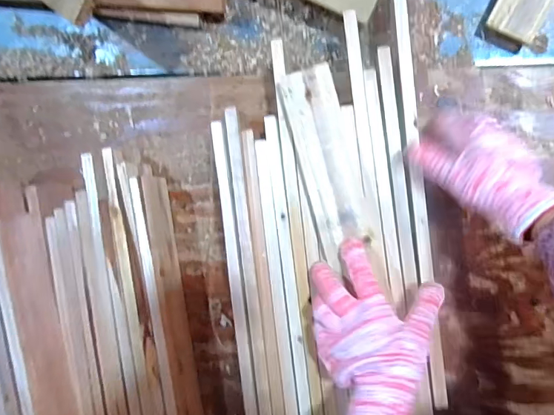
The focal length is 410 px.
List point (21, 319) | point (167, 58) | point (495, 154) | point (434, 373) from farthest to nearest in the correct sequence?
point (167, 58), point (21, 319), point (434, 373), point (495, 154)

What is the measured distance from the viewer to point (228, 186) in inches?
19.35

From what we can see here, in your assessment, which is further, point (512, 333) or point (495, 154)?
point (512, 333)

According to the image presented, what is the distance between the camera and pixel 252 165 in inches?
19.43

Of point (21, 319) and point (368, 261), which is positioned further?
point (21, 319)

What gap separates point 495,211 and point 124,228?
1.386 feet

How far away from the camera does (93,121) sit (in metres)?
0.61

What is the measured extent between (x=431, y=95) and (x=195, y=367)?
46.4cm

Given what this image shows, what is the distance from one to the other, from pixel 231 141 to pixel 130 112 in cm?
18.8

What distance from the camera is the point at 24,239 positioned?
533 millimetres

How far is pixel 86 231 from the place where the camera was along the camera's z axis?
1.800ft

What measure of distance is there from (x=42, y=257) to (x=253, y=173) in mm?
282

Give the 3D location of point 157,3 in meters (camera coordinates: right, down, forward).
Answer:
(-0.158, -0.278, 0.572)

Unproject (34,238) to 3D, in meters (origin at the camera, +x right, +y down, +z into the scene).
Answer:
(-0.290, 0.036, 0.547)

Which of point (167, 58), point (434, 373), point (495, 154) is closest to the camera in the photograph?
point (495, 154)

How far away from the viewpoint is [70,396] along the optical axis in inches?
21.27

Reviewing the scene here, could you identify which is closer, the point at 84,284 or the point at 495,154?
the point at 495,154

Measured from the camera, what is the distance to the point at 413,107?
446 millimetres

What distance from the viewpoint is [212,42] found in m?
0.58

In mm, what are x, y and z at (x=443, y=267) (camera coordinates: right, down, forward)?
(207, 74, 493)

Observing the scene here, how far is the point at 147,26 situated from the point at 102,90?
4.37 inches

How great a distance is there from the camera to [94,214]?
544 mm

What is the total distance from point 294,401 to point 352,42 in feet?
1.37
